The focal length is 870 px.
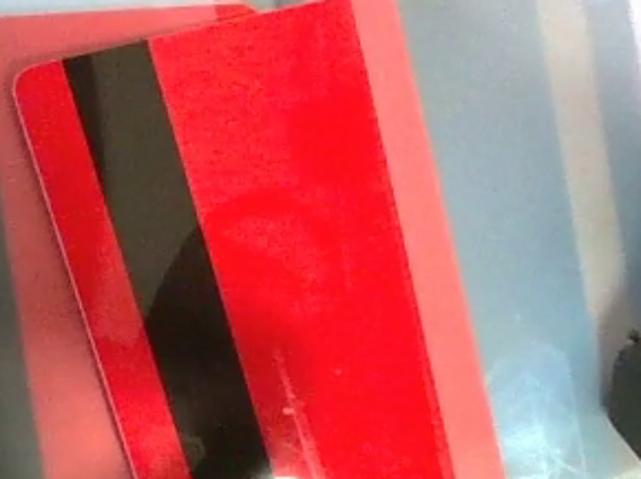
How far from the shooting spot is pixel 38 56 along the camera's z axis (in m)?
0.10

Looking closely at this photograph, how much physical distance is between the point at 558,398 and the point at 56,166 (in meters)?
0.08

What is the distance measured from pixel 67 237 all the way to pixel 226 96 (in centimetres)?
2.7

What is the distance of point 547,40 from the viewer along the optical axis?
134 millimetres

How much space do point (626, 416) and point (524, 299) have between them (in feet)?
0.08

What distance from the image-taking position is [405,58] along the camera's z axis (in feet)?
0.41

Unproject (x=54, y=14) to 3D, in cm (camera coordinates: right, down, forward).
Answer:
(-3.3, -2.7, 10.5)

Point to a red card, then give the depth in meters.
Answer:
[281,310], 0.116 meters

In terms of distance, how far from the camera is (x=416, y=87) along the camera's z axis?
4.92 inches

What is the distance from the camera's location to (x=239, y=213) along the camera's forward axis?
11.3 cm

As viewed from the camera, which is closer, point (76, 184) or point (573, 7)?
point (76, 184)

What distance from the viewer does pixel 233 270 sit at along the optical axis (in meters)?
0.11

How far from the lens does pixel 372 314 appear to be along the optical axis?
0.12 metres

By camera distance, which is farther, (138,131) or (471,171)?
(471,171)

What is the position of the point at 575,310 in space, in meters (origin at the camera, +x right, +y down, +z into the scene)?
(0.040, 0.011, 0.137)

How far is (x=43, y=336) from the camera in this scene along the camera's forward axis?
10.5cm

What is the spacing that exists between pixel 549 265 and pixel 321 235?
0.04 meters
